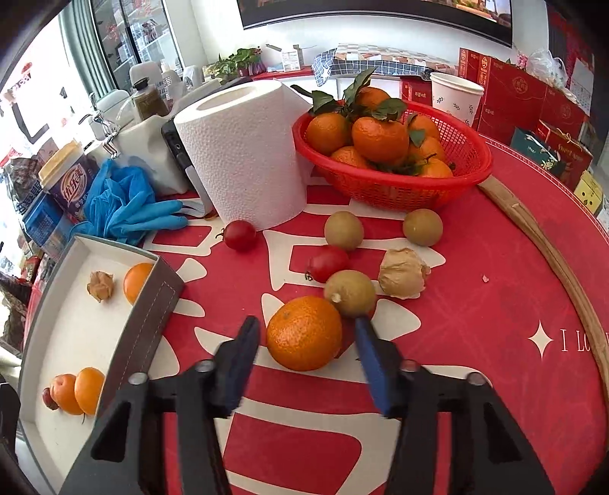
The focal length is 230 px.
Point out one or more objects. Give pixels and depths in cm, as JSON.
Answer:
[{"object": "loose mandarin", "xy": [305, 333], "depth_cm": 9.7}, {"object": "cherry tomato", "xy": [327, 262], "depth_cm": 13.2}, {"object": "red tablecloth", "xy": [476, 324], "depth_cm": 11.2}, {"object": "green-brown round fruit", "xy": [350, 292], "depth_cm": 11.3}, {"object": "paper roll", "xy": [244, 152], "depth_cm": 12.6}, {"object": "papery husked fruit", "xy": [402, 272], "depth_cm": 11.5}]

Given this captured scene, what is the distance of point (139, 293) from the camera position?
0.115m

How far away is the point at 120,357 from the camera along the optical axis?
98 millimetres

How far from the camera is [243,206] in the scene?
15.8 cm

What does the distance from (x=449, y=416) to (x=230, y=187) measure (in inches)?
7.50

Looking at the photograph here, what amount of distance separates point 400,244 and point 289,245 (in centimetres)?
7.8

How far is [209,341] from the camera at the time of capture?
13.1 centimetres

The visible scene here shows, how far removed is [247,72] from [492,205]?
1.845m

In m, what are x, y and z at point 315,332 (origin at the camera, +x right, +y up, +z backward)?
(0.004, -0.031, -0.097)

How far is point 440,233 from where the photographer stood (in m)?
0.136

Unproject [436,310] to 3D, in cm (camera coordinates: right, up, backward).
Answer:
(7.7, -3.0, -12.3)

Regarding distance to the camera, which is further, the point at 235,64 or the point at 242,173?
the point at 235,64

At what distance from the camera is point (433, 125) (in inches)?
6.79

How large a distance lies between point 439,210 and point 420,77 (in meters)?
1.335

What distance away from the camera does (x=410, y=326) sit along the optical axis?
0.121 m

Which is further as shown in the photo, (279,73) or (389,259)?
(279,73)

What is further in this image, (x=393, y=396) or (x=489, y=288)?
(x=489, y=288)

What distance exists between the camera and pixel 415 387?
0.205 ft
